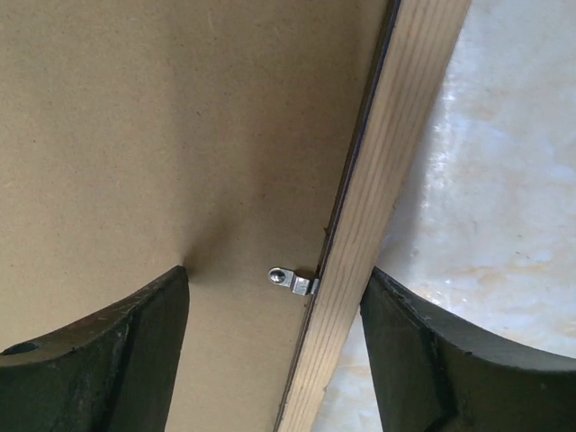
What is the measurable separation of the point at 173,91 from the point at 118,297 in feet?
0.314

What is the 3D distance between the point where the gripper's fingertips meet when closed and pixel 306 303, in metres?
0.024

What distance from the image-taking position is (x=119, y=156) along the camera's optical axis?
0.441ft

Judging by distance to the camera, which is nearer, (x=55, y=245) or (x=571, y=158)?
(x=571, y=158)

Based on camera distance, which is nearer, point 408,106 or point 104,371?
point 104,371

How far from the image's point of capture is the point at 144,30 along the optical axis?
0.113 m

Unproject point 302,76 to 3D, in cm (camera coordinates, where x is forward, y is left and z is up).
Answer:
(11.6, -0.4, 4.1)

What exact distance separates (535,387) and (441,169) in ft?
0.286

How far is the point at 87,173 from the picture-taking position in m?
0.139

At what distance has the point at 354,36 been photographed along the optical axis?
10.8cm

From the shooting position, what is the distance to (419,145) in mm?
122

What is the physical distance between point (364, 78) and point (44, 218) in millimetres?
131

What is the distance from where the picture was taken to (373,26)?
0.347ft

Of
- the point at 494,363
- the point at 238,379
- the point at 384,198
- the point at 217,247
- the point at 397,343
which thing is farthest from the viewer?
the point at 238,379

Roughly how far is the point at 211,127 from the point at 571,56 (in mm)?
104

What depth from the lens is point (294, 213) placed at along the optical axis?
140 millimetres

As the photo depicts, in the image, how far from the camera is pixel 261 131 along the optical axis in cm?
12.6

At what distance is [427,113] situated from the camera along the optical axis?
112 millimetres

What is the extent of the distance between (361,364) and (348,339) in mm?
16

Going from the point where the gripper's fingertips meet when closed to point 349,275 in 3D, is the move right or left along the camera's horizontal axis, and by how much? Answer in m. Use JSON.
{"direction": "right", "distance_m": 0.028}

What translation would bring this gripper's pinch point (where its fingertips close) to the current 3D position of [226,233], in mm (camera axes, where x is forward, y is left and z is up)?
(-2, 18, 15)

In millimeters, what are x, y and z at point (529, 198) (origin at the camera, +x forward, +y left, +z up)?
(127, -79, 6)

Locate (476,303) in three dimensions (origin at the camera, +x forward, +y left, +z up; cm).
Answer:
(15.2, -7.3, -3.4)

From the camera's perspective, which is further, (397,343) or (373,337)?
(373,337)

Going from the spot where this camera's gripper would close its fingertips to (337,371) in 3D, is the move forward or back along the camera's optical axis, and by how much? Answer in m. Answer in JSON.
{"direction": "forward", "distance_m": 0.034}

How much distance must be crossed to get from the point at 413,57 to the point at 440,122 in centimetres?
2.3

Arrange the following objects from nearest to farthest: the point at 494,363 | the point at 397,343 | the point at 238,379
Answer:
the point at 494,363, the point at 397,343, the point at 238,379
